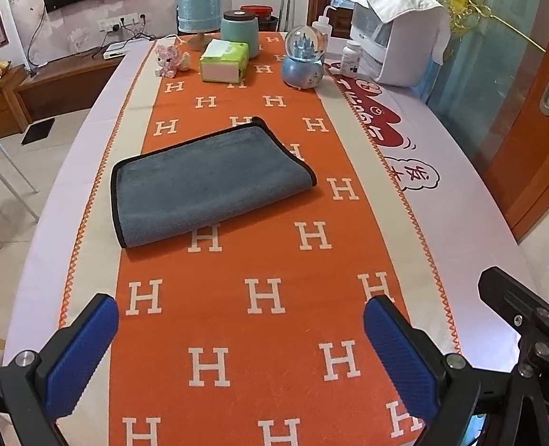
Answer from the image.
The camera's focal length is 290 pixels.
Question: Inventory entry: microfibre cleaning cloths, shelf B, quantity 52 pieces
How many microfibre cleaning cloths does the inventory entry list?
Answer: The entry lists 52 pieces.

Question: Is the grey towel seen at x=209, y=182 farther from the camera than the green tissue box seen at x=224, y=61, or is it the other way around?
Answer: the green tissue box

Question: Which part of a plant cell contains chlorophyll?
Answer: The chloroplasts

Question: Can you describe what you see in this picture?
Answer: A grey cloth with dark edging lies on an orange table covering patterned with white letter H shapes, with a green box, a snow globe and other small items towards the far end.

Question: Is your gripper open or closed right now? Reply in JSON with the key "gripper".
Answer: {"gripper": "open"}

